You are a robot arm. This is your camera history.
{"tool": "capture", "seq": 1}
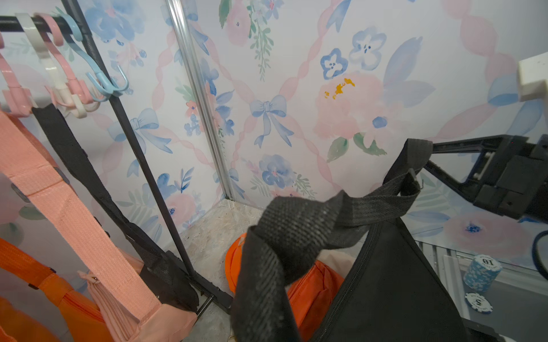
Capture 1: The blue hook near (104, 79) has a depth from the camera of three hundred thirteen millimetres.
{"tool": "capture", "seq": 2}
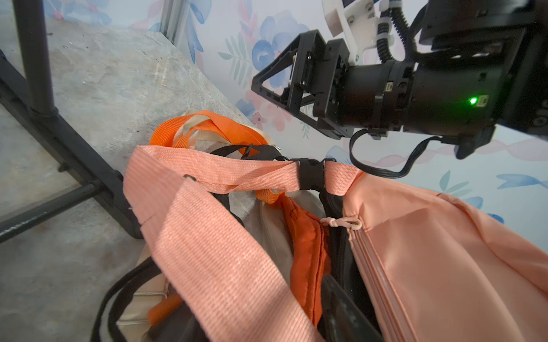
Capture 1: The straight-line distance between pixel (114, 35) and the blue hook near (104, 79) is three hundred seventeen millimetres.
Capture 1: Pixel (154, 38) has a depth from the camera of five hundred eighty-nine millimetres.
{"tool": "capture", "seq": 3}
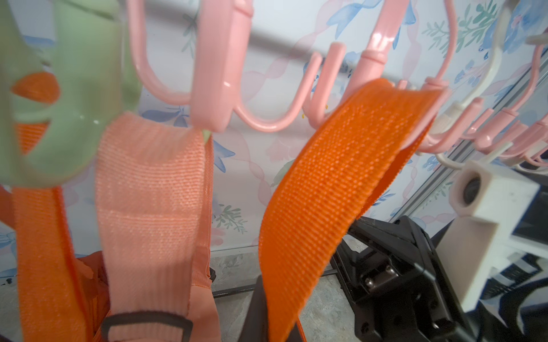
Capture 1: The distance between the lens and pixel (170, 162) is six hundred eighty-six millimetres.
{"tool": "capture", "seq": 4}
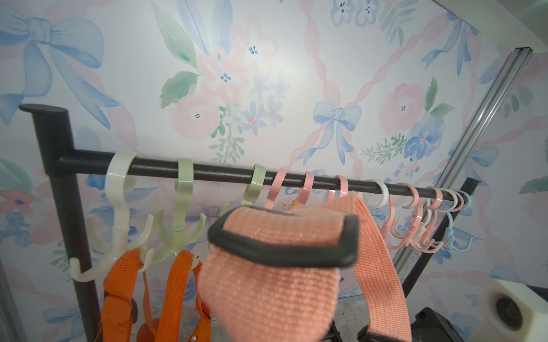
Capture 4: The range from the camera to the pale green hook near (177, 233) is two hundred twenty-six millimetres.
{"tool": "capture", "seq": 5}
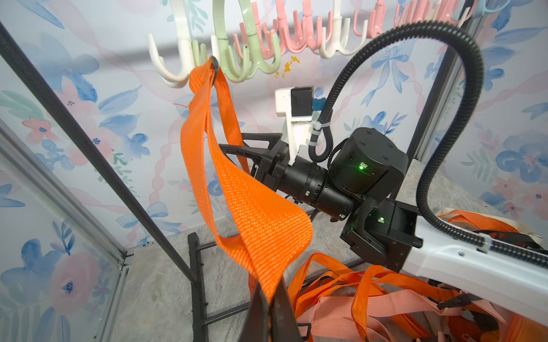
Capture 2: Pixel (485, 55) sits one hundred thirty-one millimetres from the camera.
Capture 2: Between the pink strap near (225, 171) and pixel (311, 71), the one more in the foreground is pixel (311, 71).
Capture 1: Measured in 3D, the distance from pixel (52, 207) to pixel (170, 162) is four hundred forty-eight millimetres.
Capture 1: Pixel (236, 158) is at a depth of eight hundred fourteen millimetres.
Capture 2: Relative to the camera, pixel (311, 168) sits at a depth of two hundred fifty-four millimetres.
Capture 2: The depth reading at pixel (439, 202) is two hundred seventeen millimetres.
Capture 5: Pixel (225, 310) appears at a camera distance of four hundred fifty-six millimetres.
